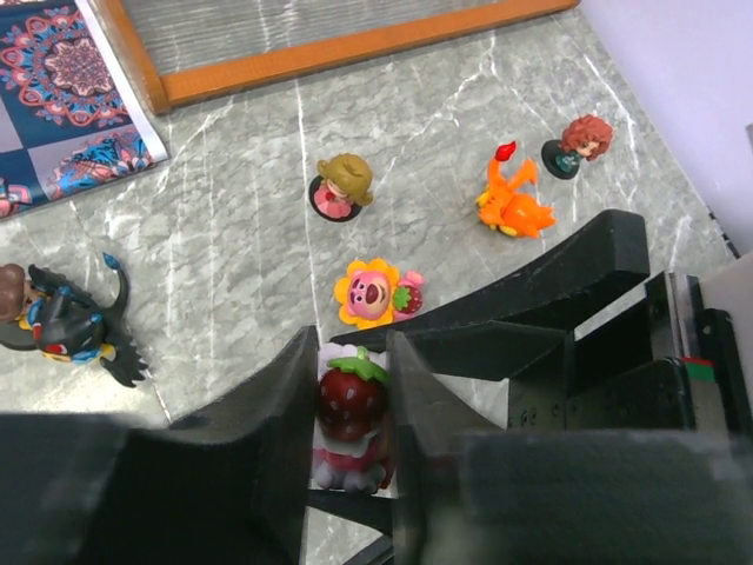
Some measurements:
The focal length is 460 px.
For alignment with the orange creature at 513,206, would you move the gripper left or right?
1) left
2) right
2)
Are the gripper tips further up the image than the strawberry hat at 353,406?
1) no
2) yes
2)
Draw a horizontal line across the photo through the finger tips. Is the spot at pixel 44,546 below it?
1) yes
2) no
1)
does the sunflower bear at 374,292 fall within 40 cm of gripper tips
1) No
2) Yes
2)
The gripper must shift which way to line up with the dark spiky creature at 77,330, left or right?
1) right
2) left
2)
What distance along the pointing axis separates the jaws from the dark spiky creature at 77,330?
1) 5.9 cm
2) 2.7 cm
1)
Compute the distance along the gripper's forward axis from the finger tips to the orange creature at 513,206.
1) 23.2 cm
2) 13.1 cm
1)
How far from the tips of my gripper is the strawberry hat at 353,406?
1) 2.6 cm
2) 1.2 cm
1)
